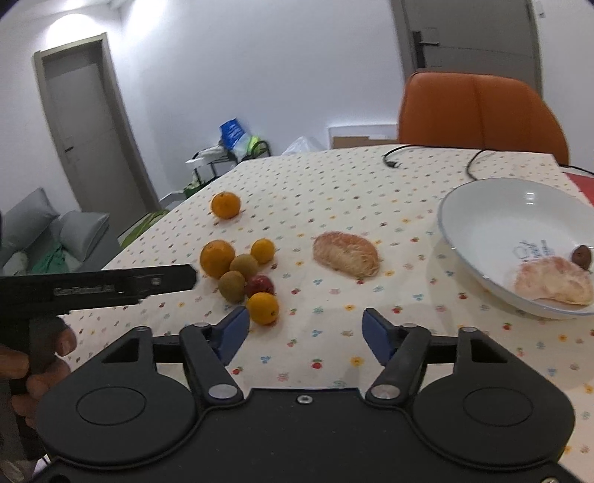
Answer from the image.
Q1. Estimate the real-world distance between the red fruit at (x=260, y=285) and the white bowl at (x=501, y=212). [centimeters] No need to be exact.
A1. Best guess: 26 centimeters.

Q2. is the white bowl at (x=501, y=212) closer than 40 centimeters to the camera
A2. Yes

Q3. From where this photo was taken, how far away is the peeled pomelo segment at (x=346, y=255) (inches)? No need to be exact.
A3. Around 10 inches.

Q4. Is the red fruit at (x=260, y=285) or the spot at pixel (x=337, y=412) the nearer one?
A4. It's the spot at pixel (x=337, y=412).

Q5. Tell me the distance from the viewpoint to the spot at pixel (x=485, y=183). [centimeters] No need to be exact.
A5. 26 centimeters or so.

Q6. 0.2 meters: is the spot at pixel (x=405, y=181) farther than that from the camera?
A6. Yes

